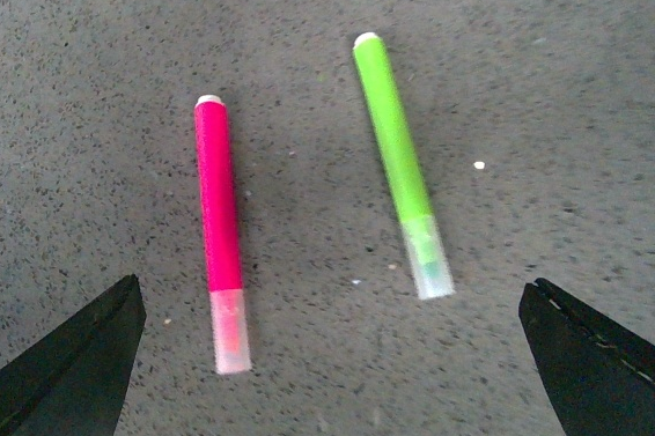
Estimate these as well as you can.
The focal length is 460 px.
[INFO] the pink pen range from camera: 22.3cm.
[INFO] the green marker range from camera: 20.6cm.
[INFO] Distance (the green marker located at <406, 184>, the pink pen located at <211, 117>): 9.7cm.
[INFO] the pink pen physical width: 1.5cm.
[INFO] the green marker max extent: 12.7cm.
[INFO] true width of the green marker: 1.5cm.
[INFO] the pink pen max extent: 12.7cm.
